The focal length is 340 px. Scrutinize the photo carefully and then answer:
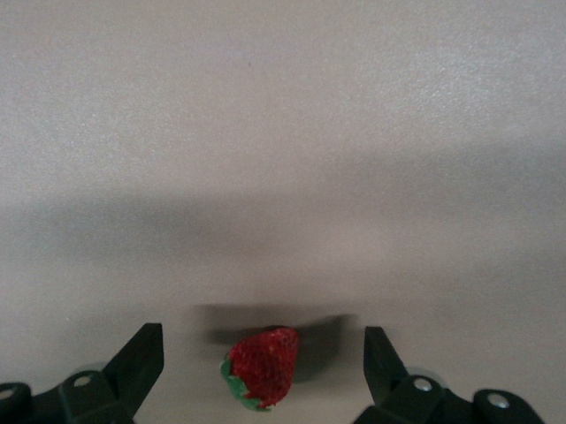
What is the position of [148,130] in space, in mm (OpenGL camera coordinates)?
(-61, 38, -150)

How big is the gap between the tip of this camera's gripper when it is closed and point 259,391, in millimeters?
29

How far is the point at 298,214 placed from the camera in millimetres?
153

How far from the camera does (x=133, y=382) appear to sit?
0.123 meters

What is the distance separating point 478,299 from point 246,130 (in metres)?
0.129

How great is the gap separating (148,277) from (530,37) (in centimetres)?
19.3

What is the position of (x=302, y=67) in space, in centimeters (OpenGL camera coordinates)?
(0.7, 6.2, -14.2)

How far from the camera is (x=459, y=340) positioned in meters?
0.159

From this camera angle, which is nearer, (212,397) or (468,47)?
(468,47)

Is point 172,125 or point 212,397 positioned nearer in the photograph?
point 172,125

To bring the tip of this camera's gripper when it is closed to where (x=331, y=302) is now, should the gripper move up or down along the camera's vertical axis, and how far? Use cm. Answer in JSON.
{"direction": "up", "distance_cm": 2.2}

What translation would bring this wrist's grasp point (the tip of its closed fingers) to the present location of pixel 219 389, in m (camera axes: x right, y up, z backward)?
(-0.023, -0.024, -0.005)

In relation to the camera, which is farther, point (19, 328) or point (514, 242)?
point (19, 328)

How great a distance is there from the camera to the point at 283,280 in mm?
158

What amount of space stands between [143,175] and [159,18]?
0.066m

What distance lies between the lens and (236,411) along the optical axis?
0.563 feet

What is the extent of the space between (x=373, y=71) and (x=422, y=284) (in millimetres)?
96

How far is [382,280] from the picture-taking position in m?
0.156

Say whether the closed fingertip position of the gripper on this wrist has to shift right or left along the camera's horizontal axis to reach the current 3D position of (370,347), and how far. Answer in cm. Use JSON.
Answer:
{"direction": "right", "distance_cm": 4.4}

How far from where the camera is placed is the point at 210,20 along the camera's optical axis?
0.462 ft

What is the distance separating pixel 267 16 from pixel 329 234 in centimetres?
9.5

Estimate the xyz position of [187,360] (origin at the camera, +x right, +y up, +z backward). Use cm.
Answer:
(-4.9, -7.2, -16.8)

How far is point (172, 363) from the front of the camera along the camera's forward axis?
169 millimetres

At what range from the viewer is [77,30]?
0.144 meters

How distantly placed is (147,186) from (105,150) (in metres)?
0.024
